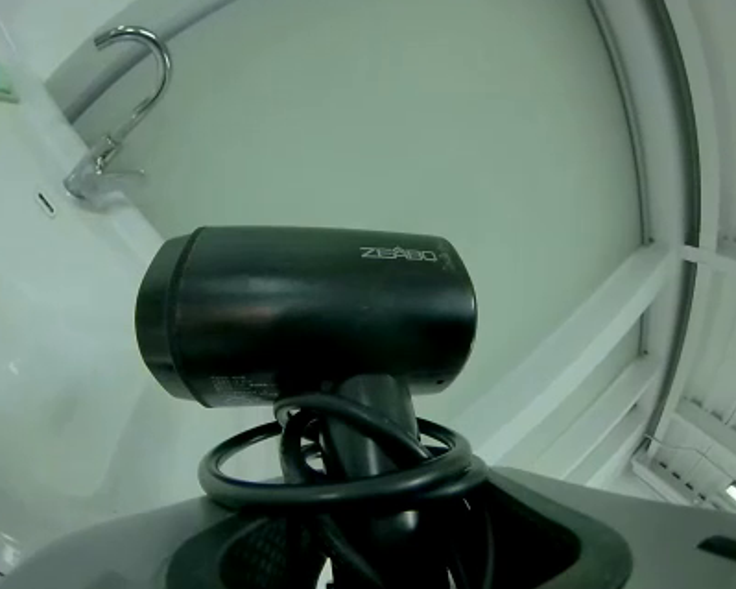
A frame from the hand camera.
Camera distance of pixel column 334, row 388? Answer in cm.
9.9 centimeters.
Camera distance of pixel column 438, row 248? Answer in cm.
11.5 centimeters.
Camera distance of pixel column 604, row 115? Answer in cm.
80.6 centimeters.
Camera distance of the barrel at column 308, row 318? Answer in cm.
9.8 centimeters.
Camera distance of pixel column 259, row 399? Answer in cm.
10.4 centimeters.
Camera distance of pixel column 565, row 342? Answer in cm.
101.0 centimeters.
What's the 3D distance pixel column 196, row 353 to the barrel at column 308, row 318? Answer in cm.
4.7 centimeters.
